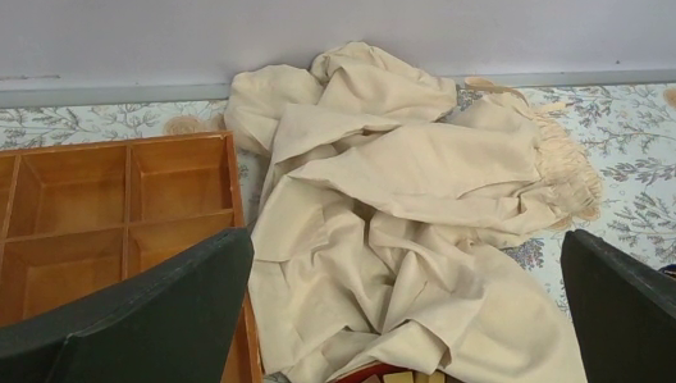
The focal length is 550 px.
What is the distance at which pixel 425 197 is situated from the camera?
0.486 metres

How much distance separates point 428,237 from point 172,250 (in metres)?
0.218

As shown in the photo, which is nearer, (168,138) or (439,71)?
(168,138)

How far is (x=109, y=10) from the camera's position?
540 mm

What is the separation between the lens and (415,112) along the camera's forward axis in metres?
0.573

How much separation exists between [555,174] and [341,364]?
0.282 m

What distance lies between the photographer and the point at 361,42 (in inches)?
23.75

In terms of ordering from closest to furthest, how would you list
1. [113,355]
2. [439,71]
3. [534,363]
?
[113,355], [534,363], [439,71]

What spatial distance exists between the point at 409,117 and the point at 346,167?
131mm

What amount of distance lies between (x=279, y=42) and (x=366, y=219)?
0.755 ft

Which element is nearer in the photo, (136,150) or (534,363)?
(534,363)

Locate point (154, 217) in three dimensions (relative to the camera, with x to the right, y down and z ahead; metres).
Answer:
(-0.160, 0.022, 0.517)

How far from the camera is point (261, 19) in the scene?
0.568 metres

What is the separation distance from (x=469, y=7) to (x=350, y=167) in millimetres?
251

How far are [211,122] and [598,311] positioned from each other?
516 millimetres

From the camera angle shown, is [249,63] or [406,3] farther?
[249,63]

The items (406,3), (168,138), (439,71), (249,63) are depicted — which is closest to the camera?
(168,138)

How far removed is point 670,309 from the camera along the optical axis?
0.084m

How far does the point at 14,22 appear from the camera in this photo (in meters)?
0.539

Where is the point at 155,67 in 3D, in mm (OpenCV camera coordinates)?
(-188, -131, 603)

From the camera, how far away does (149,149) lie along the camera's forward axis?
51.6 centimetres

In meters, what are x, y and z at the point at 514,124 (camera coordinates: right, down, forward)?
(0.177, -0.067, 0.532)

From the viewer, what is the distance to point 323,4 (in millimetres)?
560
